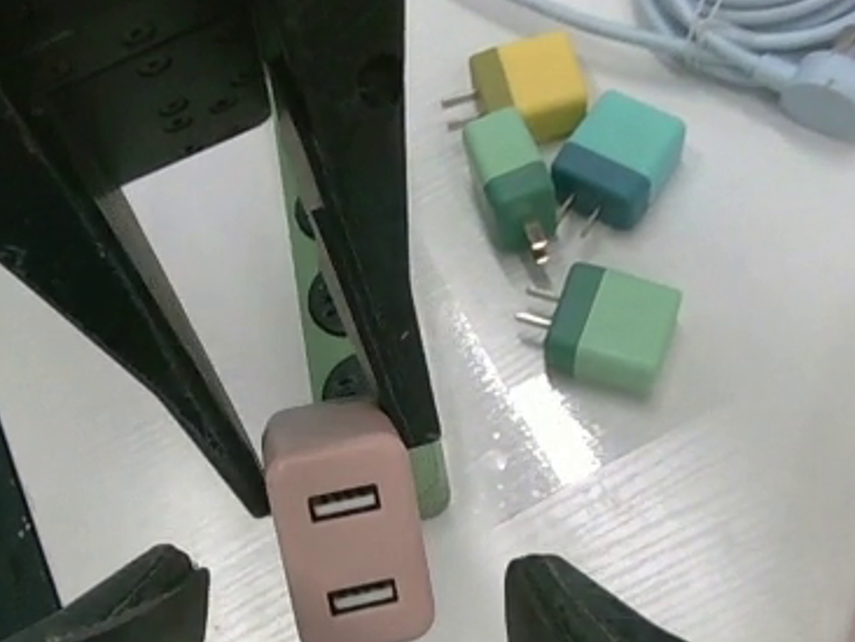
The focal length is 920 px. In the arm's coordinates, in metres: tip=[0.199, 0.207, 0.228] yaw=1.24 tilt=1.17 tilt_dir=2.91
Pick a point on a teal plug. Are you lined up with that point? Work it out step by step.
Teal plug: pixel (615, 166)
Going straight down, the gripper lands at: (372, 578)
Error right in the image: about 0.060 m
Error up in the image: about 0.196 m
Image right, in the arm's axes = (cos(yaw), sin(yaw)) = (cos(1.24), sin(1.24)) = (0.325, 0.946)
Image up, in the arm's axes = (-sin(yaw), cos(yaw)) = (-0.946, 0.325)
Move = error right * image right + error up * image up = 0.060 * (0.325, 0.946) + 0.196 * (-0.946, 0.325) = (-0.166, 0.120) m
Target = tip + move = (0.199, 0.207) + (-0.166, 0.120) = (0.033, 0.327) m
Distance to move = sqrt((-0.166)^2 + 0.120^2) = 0.205 m
Lined up (within 0.02 m)? 0.205 >= 0.02, so no
